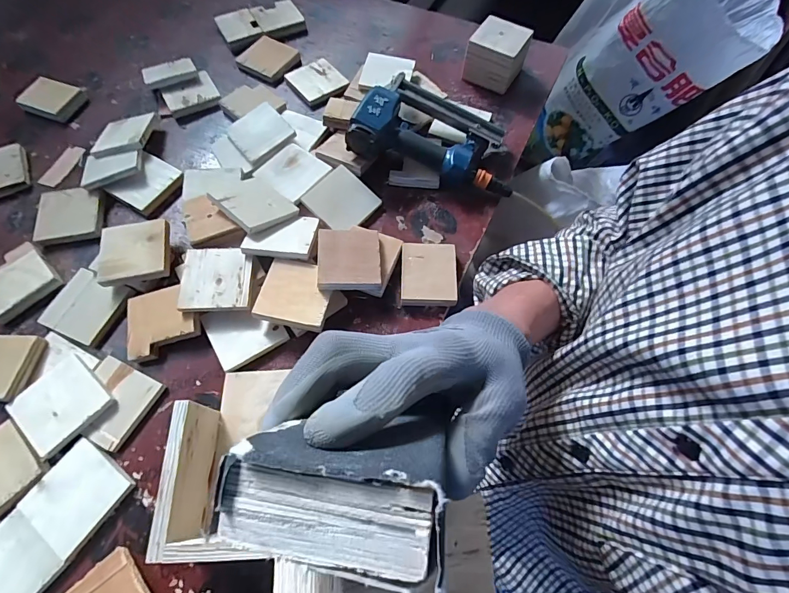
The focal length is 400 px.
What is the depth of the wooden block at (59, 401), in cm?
48.6
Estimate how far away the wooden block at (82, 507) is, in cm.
45.4
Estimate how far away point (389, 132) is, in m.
0.607
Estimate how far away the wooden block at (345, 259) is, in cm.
55.6
